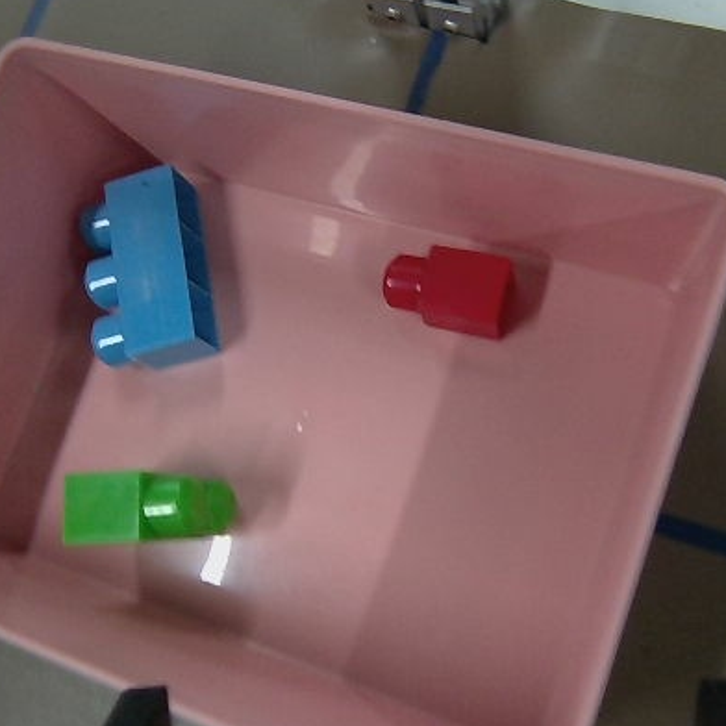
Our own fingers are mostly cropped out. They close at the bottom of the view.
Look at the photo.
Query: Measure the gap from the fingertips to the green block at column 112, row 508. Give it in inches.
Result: 10.2 in
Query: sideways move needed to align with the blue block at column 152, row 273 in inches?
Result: 4.7 in to the left
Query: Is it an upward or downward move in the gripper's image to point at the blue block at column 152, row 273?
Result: up
